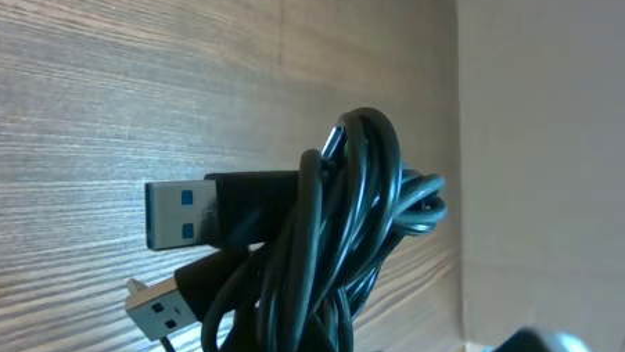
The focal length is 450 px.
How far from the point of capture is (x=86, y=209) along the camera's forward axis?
9.67 inches

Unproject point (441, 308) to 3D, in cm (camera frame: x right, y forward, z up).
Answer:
(19.7, 70.8, -20.5)

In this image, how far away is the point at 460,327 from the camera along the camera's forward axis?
78.1 centimetres

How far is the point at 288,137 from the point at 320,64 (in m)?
0.09

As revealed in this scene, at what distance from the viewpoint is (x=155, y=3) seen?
284 millimetres

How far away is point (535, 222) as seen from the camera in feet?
2.41

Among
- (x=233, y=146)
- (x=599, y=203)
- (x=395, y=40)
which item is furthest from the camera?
(x=599, y=203)

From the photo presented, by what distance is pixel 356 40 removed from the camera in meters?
0.50

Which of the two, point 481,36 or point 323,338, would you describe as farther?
point 481,36

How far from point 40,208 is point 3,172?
0.085 ft

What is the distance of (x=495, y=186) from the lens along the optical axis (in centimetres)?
76.3

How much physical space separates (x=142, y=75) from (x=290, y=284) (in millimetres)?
240

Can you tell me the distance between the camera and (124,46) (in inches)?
10.47

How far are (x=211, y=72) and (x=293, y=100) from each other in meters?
0.10

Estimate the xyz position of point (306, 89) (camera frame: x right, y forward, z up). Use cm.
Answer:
(-0.6, 42.1, 8.1)

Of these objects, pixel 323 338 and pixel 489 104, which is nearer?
pixel 323 338

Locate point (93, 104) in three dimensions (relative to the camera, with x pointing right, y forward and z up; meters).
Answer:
(-0.126, 0.249, 0.041)

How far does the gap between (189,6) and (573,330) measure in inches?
28.72

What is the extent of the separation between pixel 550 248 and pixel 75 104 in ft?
2.35

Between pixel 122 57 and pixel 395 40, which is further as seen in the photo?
pixel 395 40

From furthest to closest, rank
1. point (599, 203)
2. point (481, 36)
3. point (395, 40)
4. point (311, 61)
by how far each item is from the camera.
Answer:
1. point (481, 36)
2. point (599, 203)
3. point (395, 40)
4. point (311, 61)

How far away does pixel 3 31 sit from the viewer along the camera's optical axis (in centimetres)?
21.1

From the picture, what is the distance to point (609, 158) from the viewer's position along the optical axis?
67.8cm
